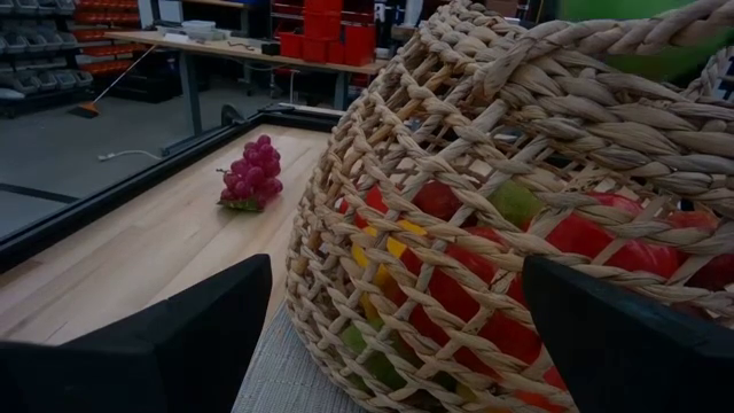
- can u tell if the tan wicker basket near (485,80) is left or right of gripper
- right
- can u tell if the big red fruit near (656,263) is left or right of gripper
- right
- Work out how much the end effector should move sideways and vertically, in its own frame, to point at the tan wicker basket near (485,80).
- right: 0.034m, then up: 0.053m
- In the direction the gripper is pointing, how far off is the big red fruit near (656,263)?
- approximately 0.016m
